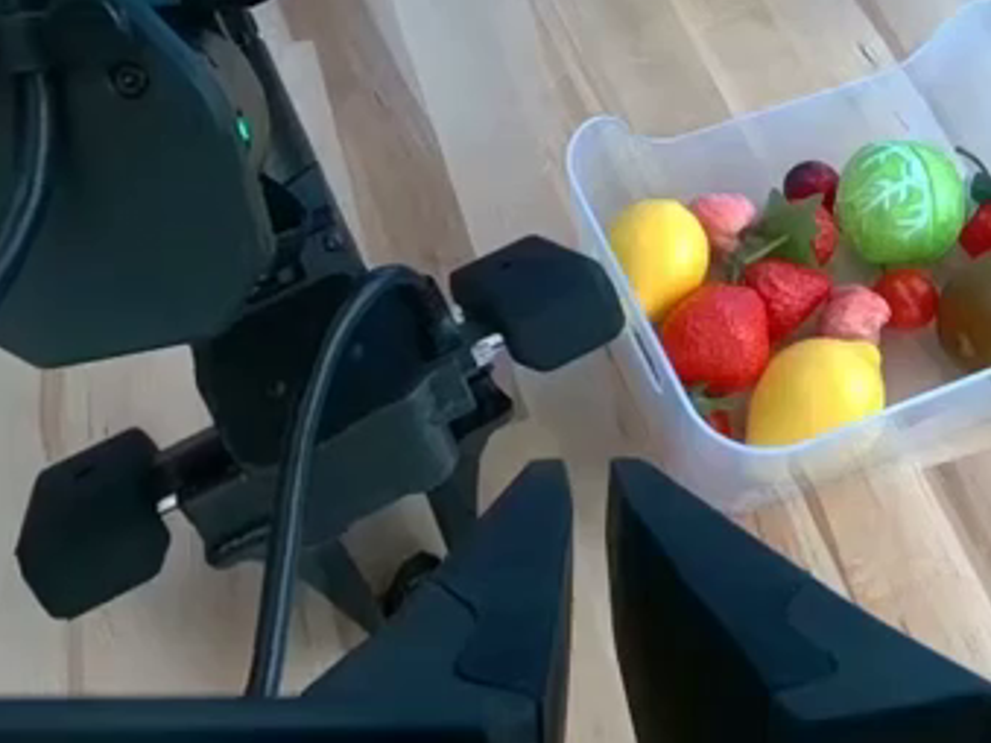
A caption banner slides in from one edge of the photo. From which edge, bottom or top, must it come to cover the strawberry at [711, 334] before the green round produce? bottom
If you counted objects on each side of the photo's vertical midline, which side's count, right or left, would leave out the lemon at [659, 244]? left
Suppose this picture is shown in a mirrored, selfie-style preview. Does the green round produce appear on the right or left side of the strawberry at [711, 334]? left
Pushing the strawberry at [711, 334] away from the green round produce: left or right, camera view? left
When handing tools across in bottom-to-top image order, which of the green round produce or the strawberry at [711, 334] passes over first? the strawberry
